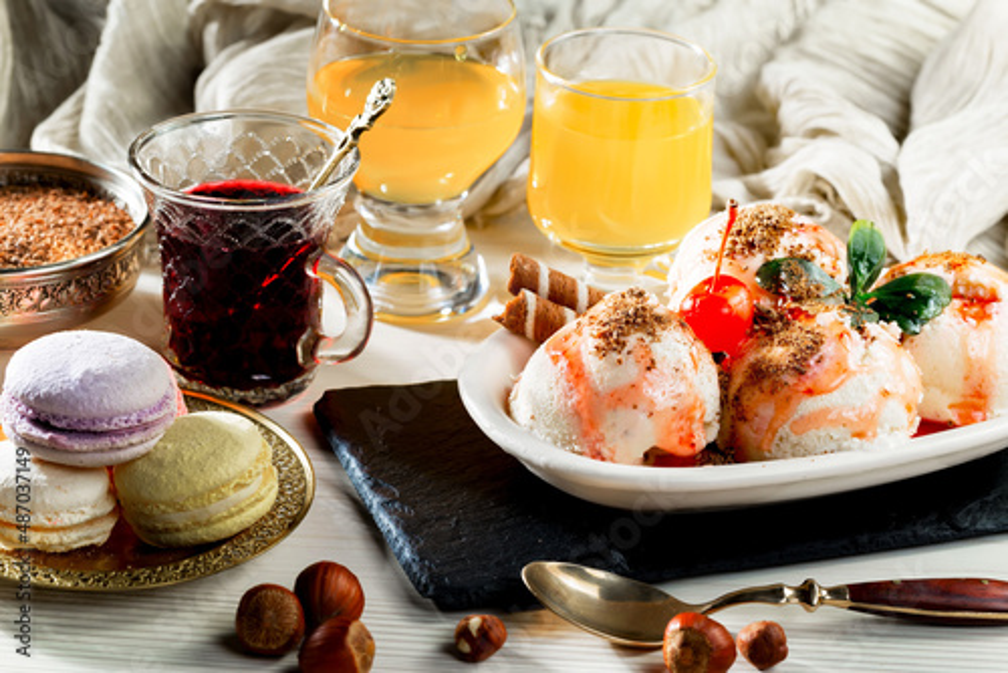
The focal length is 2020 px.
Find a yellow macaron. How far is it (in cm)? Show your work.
Location: (198, 480)
Endpoints: (123, 514), (271, 450)
Size in pixels = √((271 - 123)² + (514 - 450)²) = 161 px
Physical size ≈ 4.4 cm
Depth = focal length × physical size / size in pixels = 2020 × 4.4 / 161 = 55.2 cm
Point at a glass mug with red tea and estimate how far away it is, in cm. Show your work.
Location: (248, 250)
Endpoints: (224, 113), (277, 399)
Size in pixels = √((277 - 224)² + (399 - 113)²) = 291 px
Physical size ≈ 9.2 cm
Depth = focal length × physical size / size in pixels = 2020 × 9.2 / 291 = 63.9 cm
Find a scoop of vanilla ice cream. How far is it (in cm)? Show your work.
Location: (621, 383)
Endpoints: (511, 391), (716, 379)
Size in pixels = √((716 - 511)² + (391 - 379)²) = 205 px
Physical size ≈ 5.9 cm
Depth = focal length × physical size / size in pixels = 2020 × 5.9 / 205 = 58.1 cm
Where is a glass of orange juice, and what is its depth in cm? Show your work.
Location: (621, 146)
Endpoints: (611, 287), (627, 29)
Size in pixels = √((627 - 611)² + (287 - 29)²) = 258 px
Physical size ≈ 9.2 cm
Depth = focal length × physical size / size in pixels = 2020 × 9.2 / 258 = 72.0 cm
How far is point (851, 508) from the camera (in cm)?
59.3
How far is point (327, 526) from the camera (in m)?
0.590
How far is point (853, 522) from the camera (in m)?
0.586
